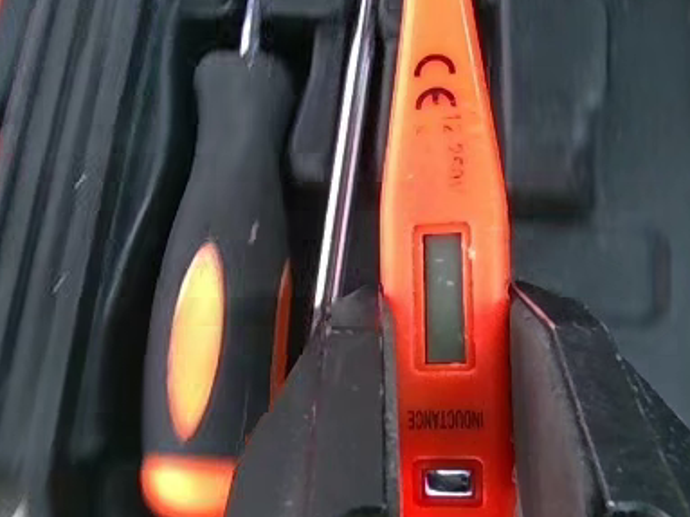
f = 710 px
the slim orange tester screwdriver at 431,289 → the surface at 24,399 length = 7.1cm
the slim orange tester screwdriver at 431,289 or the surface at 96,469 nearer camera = the slim orange tester screwdriver at 431,289
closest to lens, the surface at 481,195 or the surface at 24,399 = the surface at 481,195
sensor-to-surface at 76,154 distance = 12.8cm
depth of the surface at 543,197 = 12.6cm
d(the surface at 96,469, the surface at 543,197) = 9.0cm
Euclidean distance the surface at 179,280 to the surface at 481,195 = 5.5cm
